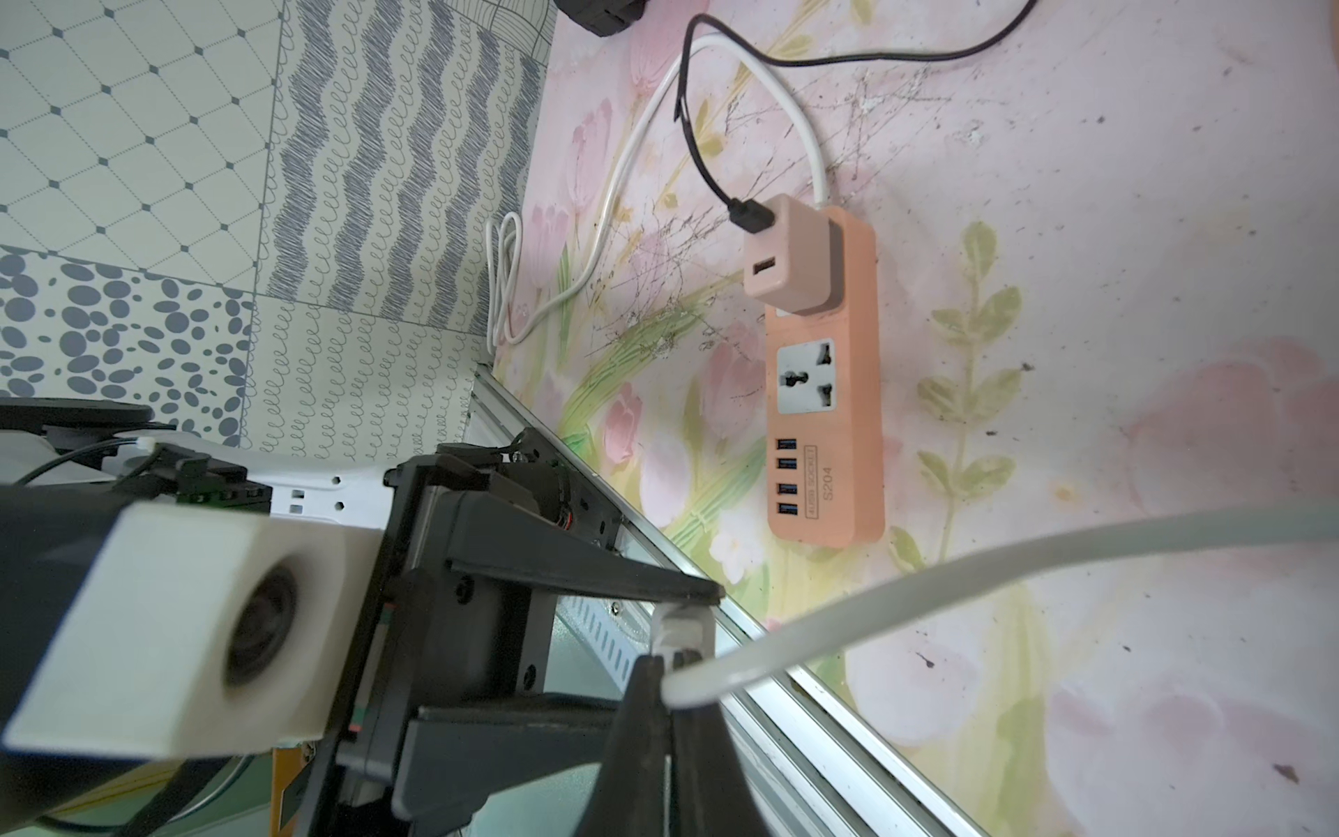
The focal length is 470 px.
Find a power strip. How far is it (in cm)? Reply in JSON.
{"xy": [825, 428], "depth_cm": 23.3}
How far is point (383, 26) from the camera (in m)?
0.52
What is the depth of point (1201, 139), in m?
0.16
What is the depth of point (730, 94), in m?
0.34
